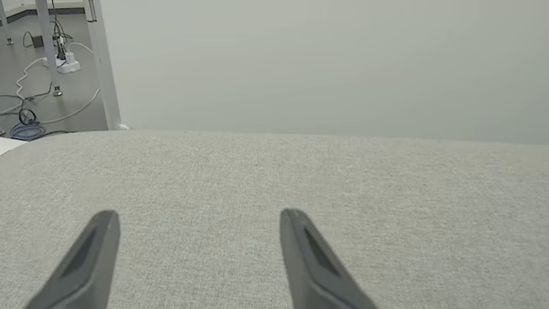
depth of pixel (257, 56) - 64 cm.
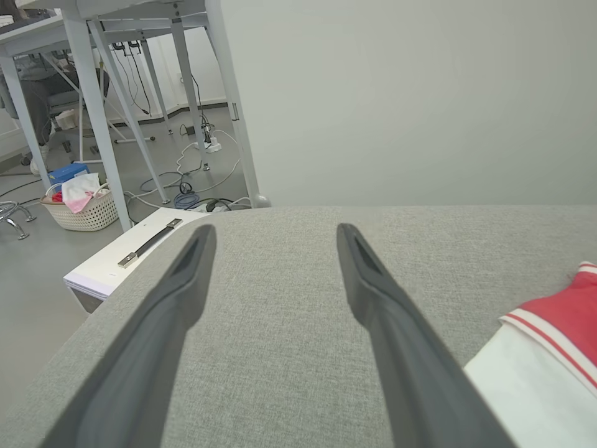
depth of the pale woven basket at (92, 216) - 109 cm.
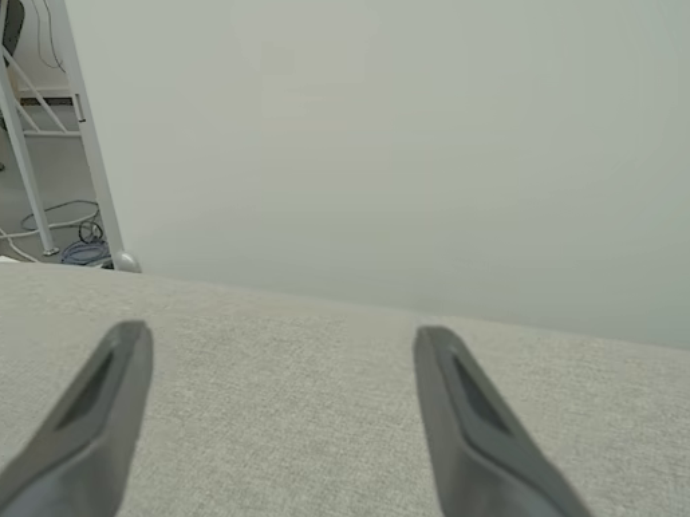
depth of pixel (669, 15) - 52 cm.
